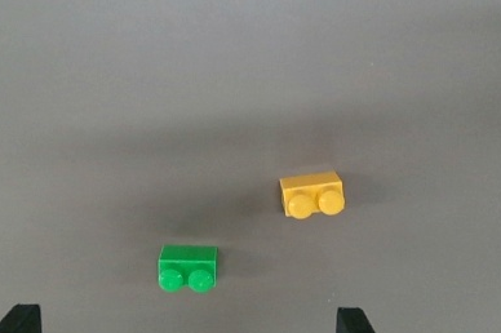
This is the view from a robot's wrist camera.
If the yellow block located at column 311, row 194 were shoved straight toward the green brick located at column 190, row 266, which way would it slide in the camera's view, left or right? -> left
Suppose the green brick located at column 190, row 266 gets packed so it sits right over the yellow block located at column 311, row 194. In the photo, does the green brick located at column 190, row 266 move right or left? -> right
